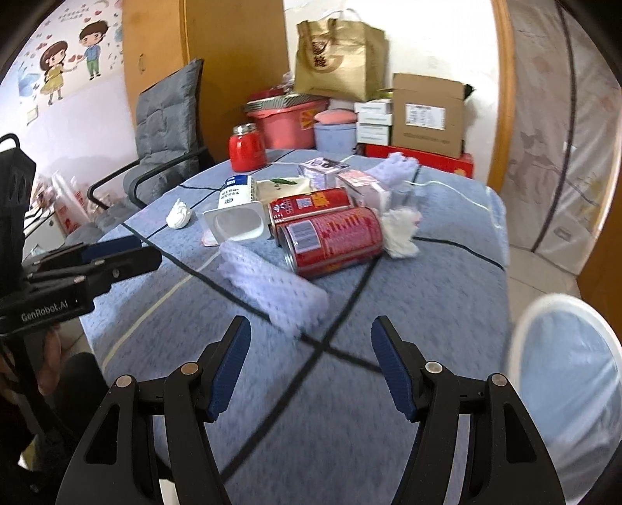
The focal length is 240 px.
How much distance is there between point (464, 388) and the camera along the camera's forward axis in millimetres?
63

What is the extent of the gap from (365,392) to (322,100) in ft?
3.55

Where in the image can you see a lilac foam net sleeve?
(272, 284)

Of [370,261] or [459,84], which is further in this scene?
[459,84]

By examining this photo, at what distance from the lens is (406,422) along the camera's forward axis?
0.11 meters

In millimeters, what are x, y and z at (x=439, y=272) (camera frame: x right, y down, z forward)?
(122, 11, 201)

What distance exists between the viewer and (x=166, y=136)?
1.848 ft

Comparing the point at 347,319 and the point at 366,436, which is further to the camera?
the point at 347,319

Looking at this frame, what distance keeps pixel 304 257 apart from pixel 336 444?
0.14 meters

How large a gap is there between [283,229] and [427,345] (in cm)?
14.5

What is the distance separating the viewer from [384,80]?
27.48 inches

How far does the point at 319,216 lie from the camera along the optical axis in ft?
0.67

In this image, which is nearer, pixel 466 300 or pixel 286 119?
pixel 466 300

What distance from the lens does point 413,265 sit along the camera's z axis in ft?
0.70

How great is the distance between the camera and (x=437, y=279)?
0.640ft

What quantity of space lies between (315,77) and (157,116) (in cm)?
55.0

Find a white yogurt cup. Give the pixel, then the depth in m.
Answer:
(237, 218), 0.238 m

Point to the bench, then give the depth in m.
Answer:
(447,280), 0.192 m

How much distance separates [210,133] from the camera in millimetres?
741

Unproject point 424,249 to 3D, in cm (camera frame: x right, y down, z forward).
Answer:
(12.0, -1.2, 23.0)
